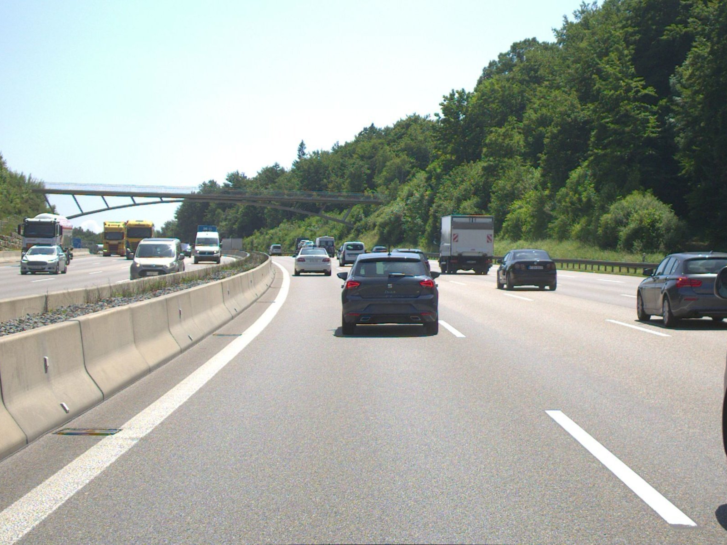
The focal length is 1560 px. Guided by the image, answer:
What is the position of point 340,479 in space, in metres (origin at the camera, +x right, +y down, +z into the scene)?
(-0.15, 1.38, 10.41)

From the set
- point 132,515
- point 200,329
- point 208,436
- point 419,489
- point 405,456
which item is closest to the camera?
point 132,515

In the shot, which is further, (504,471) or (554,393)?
(554,393)

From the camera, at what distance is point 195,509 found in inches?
361

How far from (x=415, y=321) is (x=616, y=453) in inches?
552

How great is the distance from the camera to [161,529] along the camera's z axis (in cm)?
861

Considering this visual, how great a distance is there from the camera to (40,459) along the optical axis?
444 inches

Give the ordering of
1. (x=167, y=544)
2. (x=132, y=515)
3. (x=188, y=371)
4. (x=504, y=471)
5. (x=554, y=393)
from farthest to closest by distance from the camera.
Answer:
(x=188, y=371) → (x=554, y=393) → (x=504, y=471) → (x=132, y=515) → (x=167, y=544)

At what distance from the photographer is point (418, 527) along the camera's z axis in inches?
338

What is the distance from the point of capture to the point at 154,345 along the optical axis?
19.4 m

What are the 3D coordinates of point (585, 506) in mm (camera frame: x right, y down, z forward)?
(1315, 1378, 9237)

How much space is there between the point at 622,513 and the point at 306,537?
1.91 metres

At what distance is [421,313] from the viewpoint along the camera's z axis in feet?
82.4

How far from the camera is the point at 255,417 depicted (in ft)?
46.1

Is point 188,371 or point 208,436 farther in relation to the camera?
point 188,371

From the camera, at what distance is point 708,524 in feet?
28.1

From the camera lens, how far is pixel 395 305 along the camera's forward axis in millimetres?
25365

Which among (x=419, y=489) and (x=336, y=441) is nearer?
(x=419, y=489)

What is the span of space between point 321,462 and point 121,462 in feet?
4.70

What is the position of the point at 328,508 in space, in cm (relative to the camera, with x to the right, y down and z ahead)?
(-21, 139, 920)

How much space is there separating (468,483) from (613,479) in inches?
38.2

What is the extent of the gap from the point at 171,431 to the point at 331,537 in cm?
503

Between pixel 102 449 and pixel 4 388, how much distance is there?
0.86 meters
